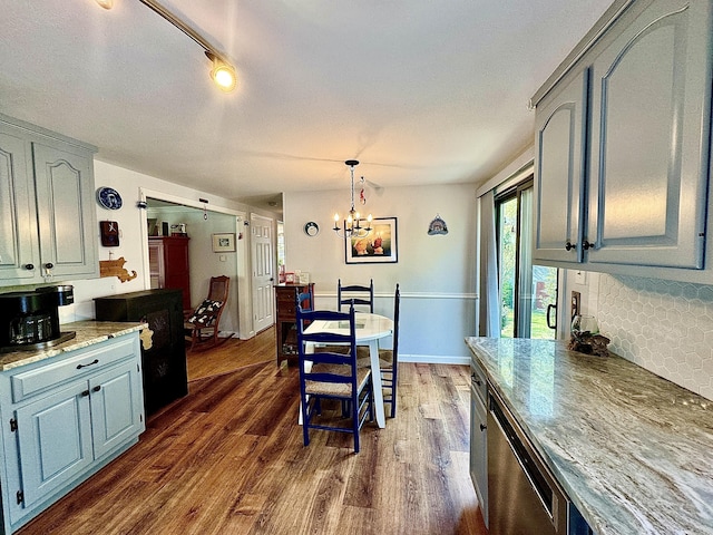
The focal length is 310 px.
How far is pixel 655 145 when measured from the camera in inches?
33.5

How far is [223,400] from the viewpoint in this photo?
3102 mm

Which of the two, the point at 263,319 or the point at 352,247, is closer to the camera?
the point at 352,247

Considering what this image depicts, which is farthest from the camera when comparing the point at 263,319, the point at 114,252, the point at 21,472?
the point at 263,319

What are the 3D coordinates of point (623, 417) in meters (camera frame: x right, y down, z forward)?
(0.86, 0.49, 0.99)

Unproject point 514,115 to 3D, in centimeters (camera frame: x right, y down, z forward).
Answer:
(100, -96, 194)

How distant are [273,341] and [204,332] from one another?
1324 millimetres

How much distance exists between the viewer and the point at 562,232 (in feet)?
4.39

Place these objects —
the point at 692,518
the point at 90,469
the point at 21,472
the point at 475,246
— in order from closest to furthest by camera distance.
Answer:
the point at 692,518
the point at 21,472
the point at 90,469
the point at 475,246

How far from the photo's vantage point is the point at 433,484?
1.99 metres

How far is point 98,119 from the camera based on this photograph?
1.94 m

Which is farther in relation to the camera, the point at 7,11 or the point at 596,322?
the point at 596,322

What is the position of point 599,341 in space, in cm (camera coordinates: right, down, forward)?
(121, 37, 152)

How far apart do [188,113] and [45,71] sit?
0.61 meters

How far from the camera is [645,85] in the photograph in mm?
893

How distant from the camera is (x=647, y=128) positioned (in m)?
0.88

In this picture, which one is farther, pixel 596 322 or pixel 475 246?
pixel 475 246

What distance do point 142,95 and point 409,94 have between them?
1.44 meters

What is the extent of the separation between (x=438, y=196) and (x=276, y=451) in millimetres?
3310

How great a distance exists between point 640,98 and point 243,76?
155cm

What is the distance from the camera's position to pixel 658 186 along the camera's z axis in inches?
33.0

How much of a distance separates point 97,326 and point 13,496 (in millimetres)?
1087

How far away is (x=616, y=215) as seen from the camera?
3.32 feet
